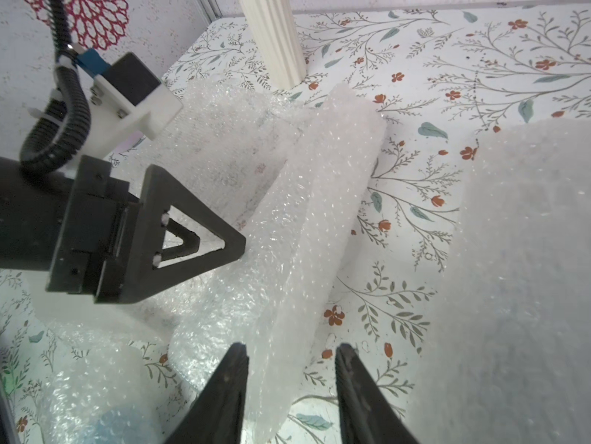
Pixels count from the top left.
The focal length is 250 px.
What's the depth to the surface at (52,60)? Report lengths in meters. Round it.
Answer:
0.45
How far is the surface at (534,49) away from the surface at (25,207)? Report lengths in meters. Round it.
Answer:
0.47
How far does the surface at (25,207) lie from the point of view of this shot? Report lengths in meters. Round it.
Answer:
0.12
